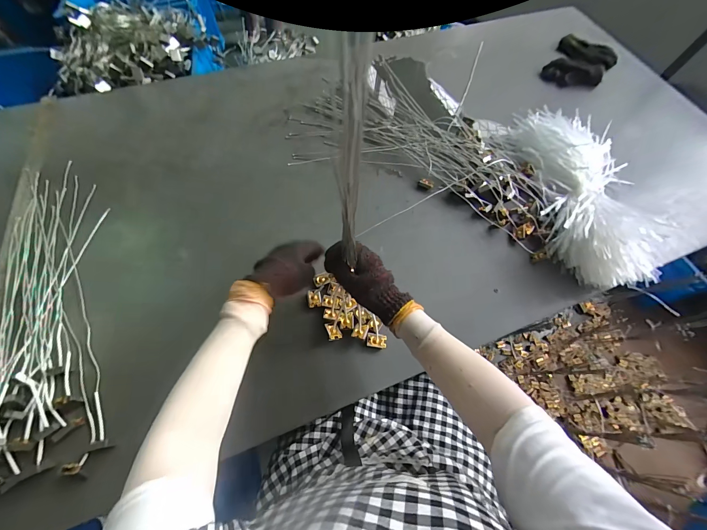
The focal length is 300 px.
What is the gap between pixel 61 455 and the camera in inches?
18.74

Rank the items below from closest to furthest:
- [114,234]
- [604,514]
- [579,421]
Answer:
[604,514], [114,234], [579,421]

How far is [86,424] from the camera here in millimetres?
496

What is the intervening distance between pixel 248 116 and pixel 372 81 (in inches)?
15.60

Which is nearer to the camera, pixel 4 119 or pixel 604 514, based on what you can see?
pixel 604 514

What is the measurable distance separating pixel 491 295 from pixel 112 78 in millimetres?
1267

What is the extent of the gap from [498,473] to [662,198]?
1.027 m

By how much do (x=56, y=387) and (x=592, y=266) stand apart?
41.16 inches

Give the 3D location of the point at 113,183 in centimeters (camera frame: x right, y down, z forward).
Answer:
(-58.0, -19.6, 72.3)

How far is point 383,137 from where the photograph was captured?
2.634 ft

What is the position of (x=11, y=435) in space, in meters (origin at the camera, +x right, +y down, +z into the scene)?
(-0.543, 0.270, 0.475)

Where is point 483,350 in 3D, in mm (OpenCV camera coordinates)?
(604, 397, 1395)

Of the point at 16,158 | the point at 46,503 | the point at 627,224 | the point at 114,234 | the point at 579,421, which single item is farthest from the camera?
the point at 579,421

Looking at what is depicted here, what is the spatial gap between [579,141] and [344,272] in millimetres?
735

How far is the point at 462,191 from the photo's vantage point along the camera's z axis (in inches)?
28.45

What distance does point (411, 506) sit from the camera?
25.0 cm

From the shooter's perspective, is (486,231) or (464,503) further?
(486,231)

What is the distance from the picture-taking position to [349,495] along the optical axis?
10.52 inches

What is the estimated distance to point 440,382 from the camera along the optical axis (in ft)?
1.300

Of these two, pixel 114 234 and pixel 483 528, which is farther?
pixel 114 234

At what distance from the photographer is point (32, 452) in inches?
18.44

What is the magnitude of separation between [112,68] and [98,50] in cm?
21.3

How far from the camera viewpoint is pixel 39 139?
78.6cm
